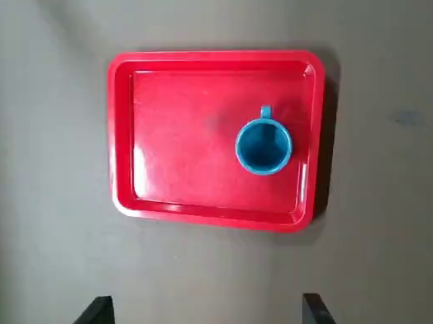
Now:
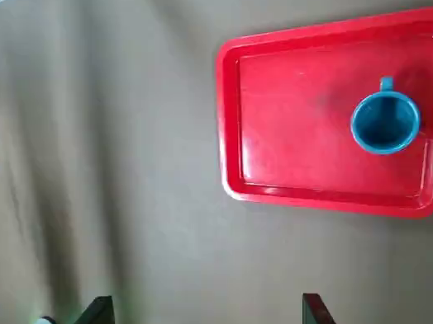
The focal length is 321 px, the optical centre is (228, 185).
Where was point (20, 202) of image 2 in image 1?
out of view
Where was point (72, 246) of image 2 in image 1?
out of view
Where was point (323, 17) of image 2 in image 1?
[213, 45]
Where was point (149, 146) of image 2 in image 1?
[31, 156]
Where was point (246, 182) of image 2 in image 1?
[139, 198]
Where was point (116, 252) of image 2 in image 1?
out of view
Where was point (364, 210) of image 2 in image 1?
[248, 226]
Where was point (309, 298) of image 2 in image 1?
on the gripper
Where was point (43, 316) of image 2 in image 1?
out of view
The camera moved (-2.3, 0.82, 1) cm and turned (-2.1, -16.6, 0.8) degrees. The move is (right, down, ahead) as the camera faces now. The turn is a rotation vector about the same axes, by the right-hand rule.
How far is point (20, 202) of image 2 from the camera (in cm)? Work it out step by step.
Match in image 1: out of view, so can't triangulate
Depth by eye ≈ 96.4 cm
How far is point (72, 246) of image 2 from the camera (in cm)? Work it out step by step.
Match in image 1: out of view, so can't triangulate
Depth by eye ≈ 88.3 cm
